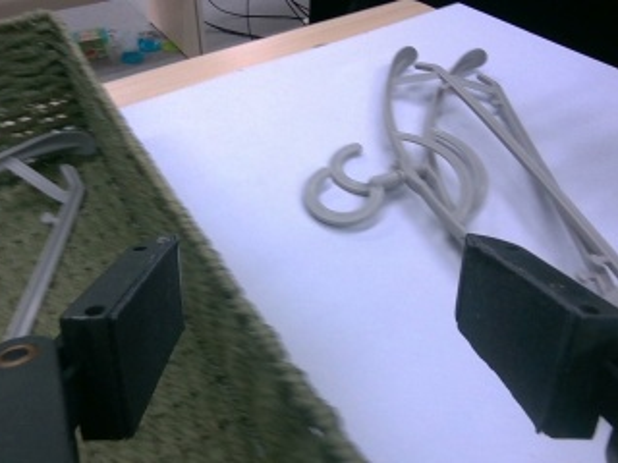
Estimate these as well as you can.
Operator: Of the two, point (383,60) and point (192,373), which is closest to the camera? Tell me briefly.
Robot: It looks like point (192,373) is nearer.
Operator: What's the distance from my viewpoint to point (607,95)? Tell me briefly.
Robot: The camera is 512 mm from point (607,95).
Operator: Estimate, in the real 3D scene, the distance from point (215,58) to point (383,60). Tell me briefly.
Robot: About 212 mm apart.
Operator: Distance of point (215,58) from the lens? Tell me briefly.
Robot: It's about 527 mm away.
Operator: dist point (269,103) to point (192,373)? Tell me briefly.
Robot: Just about 299 mm.
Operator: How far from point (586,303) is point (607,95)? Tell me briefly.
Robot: Best guess: 565 mm.
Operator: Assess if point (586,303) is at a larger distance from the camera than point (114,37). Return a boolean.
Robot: false
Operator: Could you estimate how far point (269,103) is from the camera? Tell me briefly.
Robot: The depth is 444 mm.
